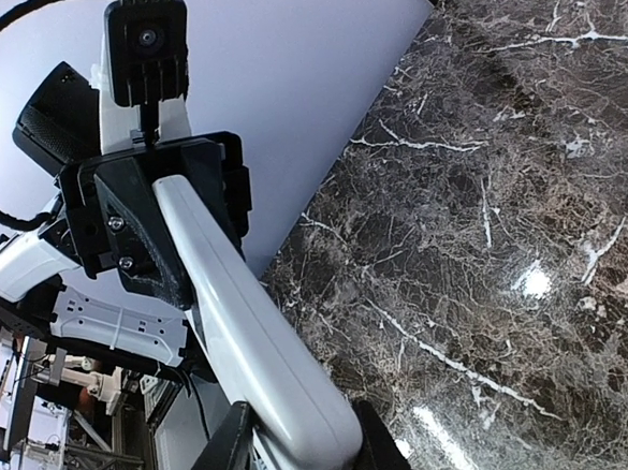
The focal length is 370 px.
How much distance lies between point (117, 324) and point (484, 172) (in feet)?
1.651

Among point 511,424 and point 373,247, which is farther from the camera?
point 373,247

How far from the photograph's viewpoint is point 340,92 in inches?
25.76

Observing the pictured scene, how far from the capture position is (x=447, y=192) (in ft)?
1.400

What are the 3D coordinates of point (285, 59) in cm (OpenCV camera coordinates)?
(-4.9, -30.7, 59.3)

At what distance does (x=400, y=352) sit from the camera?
0.391 m

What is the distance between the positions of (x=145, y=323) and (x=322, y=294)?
0.854 feet

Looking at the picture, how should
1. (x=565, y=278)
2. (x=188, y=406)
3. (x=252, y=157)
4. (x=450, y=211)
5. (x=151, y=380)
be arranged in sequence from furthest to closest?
(x=151, y=380), (x=188, y=406), (x=252, y=157), (x=450, y=211), (x=565, y=278)

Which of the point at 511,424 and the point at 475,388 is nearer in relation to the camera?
the point at 511,424

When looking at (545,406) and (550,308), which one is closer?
(545,406)

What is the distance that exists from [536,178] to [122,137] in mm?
369

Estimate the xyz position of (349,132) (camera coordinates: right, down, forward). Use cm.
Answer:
(6.9, -19.8, 69.3)

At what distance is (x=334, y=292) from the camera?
522 millimetres

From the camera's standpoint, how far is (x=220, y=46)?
21.44 inches

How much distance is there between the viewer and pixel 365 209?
0.539 m

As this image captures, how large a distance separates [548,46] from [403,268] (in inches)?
13.60

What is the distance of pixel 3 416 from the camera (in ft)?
7.658

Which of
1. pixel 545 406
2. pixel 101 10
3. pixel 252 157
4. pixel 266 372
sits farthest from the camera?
pixel 252 157

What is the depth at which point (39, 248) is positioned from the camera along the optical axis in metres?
0.286

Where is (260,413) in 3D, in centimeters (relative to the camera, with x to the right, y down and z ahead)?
(-1.2, 4.1, 7.7)

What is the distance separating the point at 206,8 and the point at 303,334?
0.546m

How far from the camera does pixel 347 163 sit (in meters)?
0.627

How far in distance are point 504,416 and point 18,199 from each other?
2.490 ft
